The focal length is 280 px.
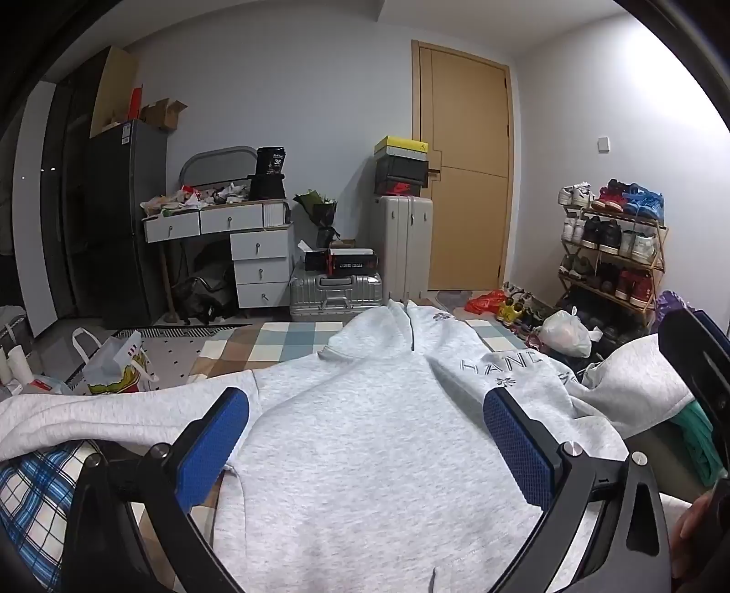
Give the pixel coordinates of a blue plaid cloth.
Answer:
(32,493)

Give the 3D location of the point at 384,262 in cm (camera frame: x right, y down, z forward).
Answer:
(11.0, -23.6, 144.7)

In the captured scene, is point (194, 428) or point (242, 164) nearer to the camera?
point (194, 428)

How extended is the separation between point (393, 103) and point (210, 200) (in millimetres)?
1298

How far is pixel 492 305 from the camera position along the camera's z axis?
62.92 inches

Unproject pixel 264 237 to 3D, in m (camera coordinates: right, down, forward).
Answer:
(-0.502, -0.358, 1.319)

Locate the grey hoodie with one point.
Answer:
[365,456]

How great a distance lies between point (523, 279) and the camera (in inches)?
72.66

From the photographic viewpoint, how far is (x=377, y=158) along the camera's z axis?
4.933 feet

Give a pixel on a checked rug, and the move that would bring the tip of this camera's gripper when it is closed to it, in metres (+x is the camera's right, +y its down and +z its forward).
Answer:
[283, 338], offset (-0.156, 0.025, 0.397)

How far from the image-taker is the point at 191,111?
4.089 feet

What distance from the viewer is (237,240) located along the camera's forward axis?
1295 mm

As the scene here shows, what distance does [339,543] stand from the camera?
0.497 ft

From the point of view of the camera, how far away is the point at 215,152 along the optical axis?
1.365 m

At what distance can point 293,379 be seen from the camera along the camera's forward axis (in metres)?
0.357

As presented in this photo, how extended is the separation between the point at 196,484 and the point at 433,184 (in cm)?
196.5

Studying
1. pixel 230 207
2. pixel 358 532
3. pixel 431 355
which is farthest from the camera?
pixel 230 207

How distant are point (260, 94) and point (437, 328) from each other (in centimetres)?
180.3

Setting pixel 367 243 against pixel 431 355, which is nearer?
pixel 431 355

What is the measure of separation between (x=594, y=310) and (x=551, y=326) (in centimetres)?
31.3
